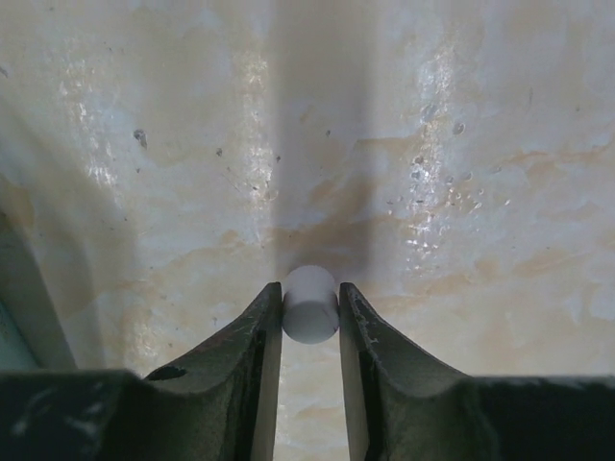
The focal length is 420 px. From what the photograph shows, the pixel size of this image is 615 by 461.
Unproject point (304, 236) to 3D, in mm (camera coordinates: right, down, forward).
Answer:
(-1, 2, 149)

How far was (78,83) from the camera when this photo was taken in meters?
0.130

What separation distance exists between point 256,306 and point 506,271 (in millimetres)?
93

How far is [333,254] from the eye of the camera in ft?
0.495

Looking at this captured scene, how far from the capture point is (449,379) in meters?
0.068

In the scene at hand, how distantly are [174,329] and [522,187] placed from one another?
0.143m

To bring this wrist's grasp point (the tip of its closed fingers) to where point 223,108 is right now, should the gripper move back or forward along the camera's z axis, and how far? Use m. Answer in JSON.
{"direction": "back", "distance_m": 0.019}

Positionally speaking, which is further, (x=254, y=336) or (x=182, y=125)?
(x=182, y=125)

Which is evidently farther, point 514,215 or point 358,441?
point 514,215

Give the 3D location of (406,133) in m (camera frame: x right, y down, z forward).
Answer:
(0.031, -0.031, 0.129)

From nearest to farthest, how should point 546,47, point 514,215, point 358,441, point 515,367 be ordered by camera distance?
point 358,441
point 546,47
point 514,215
point 515,367

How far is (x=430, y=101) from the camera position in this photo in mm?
125

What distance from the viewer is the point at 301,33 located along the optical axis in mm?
119

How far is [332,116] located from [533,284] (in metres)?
0.097

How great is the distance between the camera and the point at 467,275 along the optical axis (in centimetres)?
15.1

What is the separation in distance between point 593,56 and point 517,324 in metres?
0.097

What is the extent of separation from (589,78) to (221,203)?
0.121m

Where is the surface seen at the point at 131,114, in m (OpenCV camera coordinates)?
(-0.056, -0.037, 0.133)

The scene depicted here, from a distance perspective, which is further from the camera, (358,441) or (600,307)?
(600,307)

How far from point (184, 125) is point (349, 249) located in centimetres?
6.9

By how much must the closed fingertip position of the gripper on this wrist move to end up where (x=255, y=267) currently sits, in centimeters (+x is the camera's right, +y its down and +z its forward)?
(-2.1, -0.8, 0.7)

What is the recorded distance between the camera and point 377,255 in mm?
150

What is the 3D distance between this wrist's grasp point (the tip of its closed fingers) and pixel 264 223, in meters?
0.029

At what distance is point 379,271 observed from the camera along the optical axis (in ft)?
0.502

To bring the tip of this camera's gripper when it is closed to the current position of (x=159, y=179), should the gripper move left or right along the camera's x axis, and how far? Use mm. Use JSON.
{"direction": "left", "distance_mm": 52}

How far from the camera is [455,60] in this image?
0.119 m

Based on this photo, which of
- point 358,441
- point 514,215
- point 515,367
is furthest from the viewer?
point 515,367
